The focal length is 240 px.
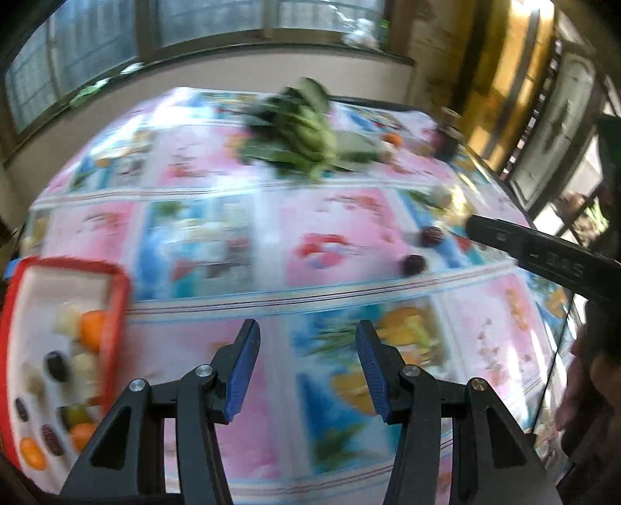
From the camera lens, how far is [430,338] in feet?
0.53

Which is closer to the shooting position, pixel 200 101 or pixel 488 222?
pixel 488 222

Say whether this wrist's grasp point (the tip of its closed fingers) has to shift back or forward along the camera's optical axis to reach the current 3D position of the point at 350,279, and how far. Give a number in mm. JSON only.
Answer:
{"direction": "forward", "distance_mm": 56}

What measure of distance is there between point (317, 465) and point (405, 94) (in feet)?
4.65

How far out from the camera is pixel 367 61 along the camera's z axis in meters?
0.80

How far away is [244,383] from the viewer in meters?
0.08

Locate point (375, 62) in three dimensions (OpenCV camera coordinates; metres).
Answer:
(0.318, -0.942, 0.800)

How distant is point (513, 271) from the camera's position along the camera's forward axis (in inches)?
8.00

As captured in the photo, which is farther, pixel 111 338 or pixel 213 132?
pixel 213 132

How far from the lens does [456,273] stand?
0.20 meters

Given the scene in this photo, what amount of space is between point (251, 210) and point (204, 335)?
0.12 meters

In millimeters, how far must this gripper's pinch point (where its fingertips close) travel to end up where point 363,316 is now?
58

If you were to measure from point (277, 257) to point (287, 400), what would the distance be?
109 millimetres

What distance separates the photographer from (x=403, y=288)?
0.18 meters

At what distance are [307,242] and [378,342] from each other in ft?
0.41

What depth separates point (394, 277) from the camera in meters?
0.19

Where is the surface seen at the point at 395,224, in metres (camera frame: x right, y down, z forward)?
(0.088, -0.038, 0.226)

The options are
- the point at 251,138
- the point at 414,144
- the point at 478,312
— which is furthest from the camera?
the point at 414,144

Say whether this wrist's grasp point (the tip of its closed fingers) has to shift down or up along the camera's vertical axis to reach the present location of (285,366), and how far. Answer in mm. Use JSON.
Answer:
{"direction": "down", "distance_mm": 34}

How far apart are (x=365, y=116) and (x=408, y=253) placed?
1.028 ft

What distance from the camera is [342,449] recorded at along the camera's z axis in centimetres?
11.7

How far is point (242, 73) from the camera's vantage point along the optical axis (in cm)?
76.2

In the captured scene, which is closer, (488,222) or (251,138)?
(488,222)

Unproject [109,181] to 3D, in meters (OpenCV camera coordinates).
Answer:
(-0.238, -0.096, 0.200)

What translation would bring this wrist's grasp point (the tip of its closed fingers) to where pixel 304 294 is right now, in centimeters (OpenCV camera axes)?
(-0.2, -1.1, 4.6)

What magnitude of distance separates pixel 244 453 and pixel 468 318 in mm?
203

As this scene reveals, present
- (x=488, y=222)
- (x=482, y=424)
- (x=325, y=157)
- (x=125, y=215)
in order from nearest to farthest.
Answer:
1. (x=482, y=424)
2. (x=488, y=222)
3. (x=125, y=215)
4. (x=325, y=157)
